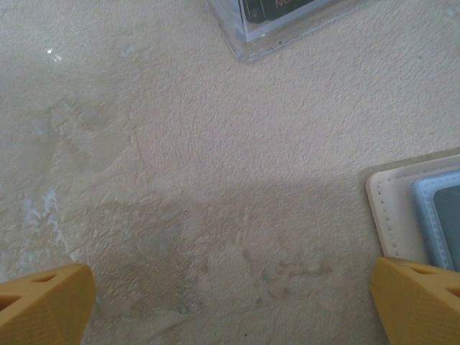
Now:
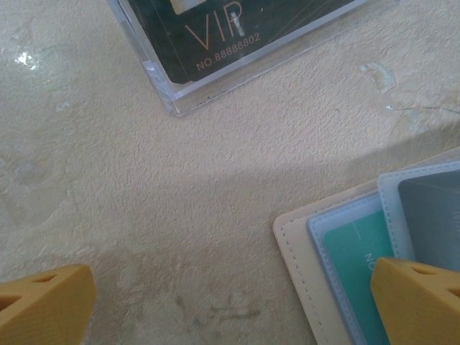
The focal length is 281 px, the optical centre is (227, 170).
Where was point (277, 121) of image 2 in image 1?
[353, 68]
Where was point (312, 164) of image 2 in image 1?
[391, 114]
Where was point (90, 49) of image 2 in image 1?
out of view
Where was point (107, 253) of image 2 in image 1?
[171, 202]
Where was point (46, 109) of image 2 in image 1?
[110, 54]
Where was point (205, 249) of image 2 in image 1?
[275, 201]
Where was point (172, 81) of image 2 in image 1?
[248, 20]
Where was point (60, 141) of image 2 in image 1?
[124, 86]
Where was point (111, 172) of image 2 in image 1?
[176, 118]
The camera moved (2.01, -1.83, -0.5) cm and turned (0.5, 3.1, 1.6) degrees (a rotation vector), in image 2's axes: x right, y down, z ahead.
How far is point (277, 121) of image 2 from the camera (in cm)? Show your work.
Match in image 1: (353, 68)
Lens distortion: small
With the camera's turn undone = (353, 68) rotated by (-0.5, -3.1, -1.6) degrees = (332, 70)
Shift in x = 332 - 277 = 55 px
Pixels from centre = 332 - 227 = 105 px
Depth = (focal length * move right - pixels from centre * move ahead) / shift = (281 * 2.01 - 105 * (-0.5)) / 55 = (564.81 - (-52.5)) / 55 = 617.31 / 55 = 11.2 cm
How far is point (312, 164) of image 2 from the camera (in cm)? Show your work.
Match in image 1: (391, 114)
Lens distortion: small
With the camera's turn undone = (391, 114) rotated by (-0.5, -3.1, -1.6) degrees = (369, 114)
Shift in x = 369 - 312 = 57 px
Pixels from centre = 369 - 227 = 142 px
Depth = (focal length * move right - pixels from centre * move ahead) / shift = (281 * 2.01 - 142 * (-0.5)) / 57 = (564.81 - (-71)) / 57 = 635.81 / 57 = 11.2 cm
